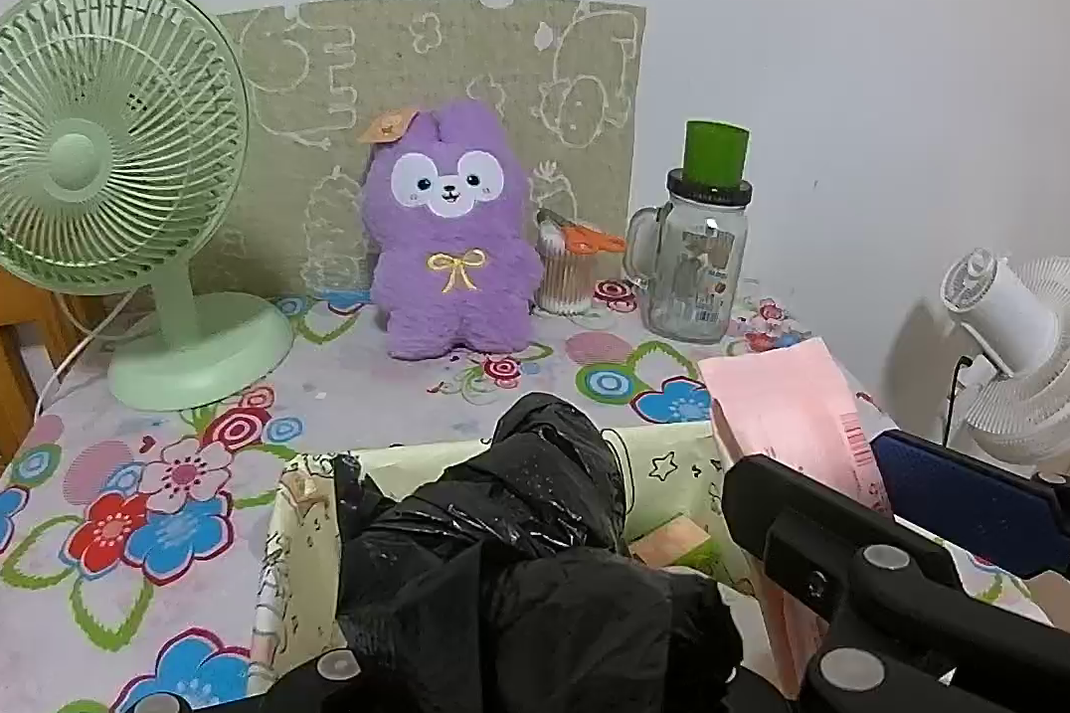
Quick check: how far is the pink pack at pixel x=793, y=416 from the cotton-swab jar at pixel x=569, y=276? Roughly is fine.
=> about 427 mm
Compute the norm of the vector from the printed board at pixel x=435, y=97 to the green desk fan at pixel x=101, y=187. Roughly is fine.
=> about 314 mm
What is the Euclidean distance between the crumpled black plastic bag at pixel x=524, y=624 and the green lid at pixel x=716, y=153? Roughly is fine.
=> about 459 mm
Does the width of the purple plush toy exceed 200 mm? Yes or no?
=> no
